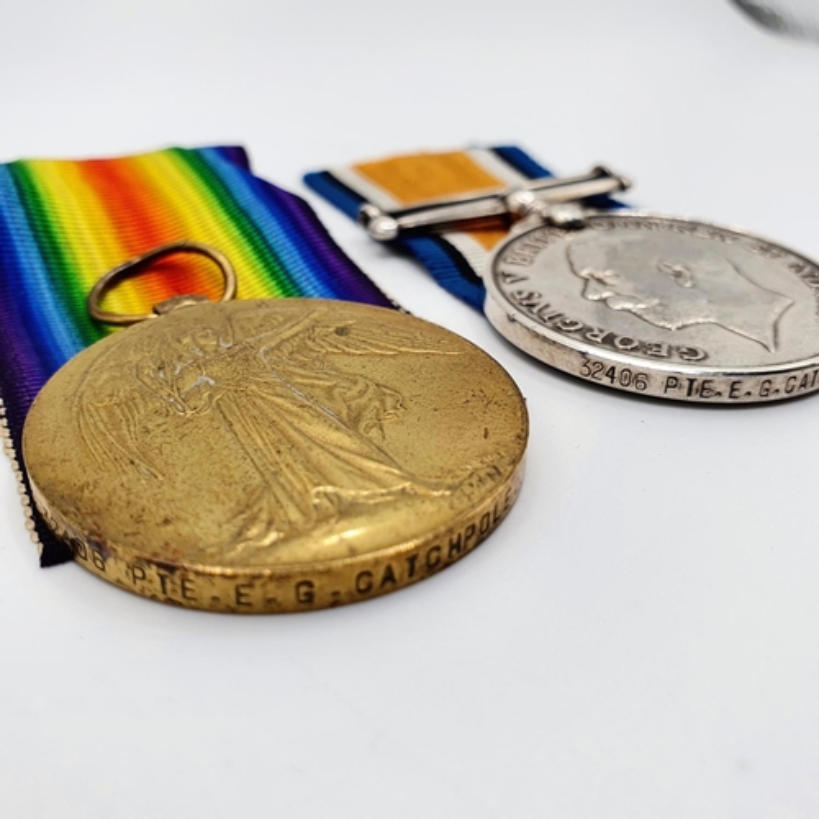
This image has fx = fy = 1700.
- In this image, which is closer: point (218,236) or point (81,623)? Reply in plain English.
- Point (81,623) is closer to the camera.
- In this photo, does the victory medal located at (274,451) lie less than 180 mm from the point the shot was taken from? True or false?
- true
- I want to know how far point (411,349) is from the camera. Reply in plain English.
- Around 132 mm.
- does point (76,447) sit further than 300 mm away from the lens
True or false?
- false
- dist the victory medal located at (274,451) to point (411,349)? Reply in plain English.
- It comes to 18 mm.
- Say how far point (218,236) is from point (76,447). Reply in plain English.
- Best guess: 44 mm.
